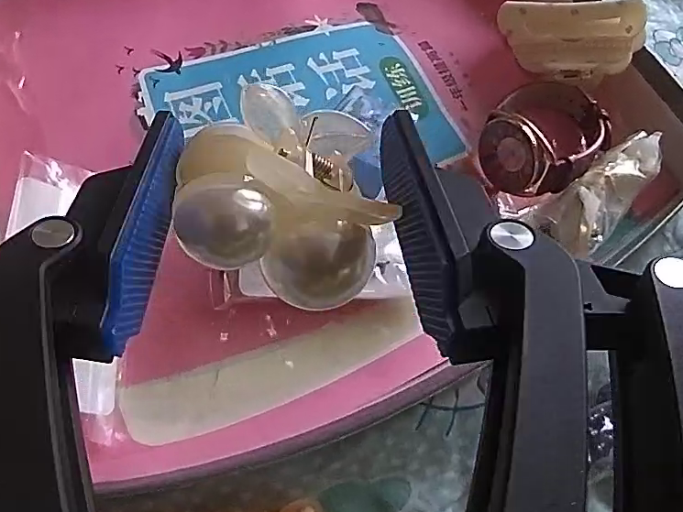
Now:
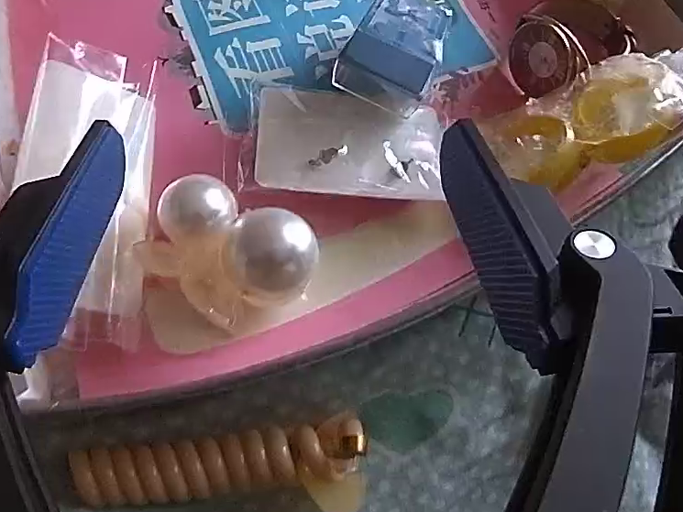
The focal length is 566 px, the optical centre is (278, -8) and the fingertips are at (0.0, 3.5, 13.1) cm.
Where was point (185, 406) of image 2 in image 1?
[155, 493]
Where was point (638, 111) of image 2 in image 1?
[609, 200]
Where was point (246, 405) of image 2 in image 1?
[212, 492]
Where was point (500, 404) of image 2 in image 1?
[457, 488]
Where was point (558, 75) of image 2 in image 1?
[526, 171]
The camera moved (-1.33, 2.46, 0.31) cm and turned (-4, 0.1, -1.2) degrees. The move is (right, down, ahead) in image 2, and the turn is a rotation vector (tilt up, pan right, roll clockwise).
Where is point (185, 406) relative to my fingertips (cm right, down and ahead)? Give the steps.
Same point in image 1: (155, 493)
Lens distortion: too large to triangulate
Depth ≈ 11.5 cm
Right of the camera ≈ -2.4 cm
Down from the camera ≈ 10.6 cm
From the fingertips = (right, down, depth) − fingertips = (-2.4, 10.6, 11.5) − (0.0, 3.5, 13.1) = (-2.4, 7.1, -1.6) cm
Between the fingers? no
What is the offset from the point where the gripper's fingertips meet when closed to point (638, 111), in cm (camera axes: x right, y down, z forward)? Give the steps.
Same point in image 1: (609, 200)
Lens distortion: too large to triangulate
Depth ≈ 16.0 cm
Right of the camera ≈ 12.2 cm
Down from the camera ≈ 4.0 cm
From the fingertips = (right, down, depth) − fingertips = (12.2, 4.0, 16.0) − (0.0, 3.5, 13.1) = (12.2, 0.5, 2.9) cm
Between the fingers? no
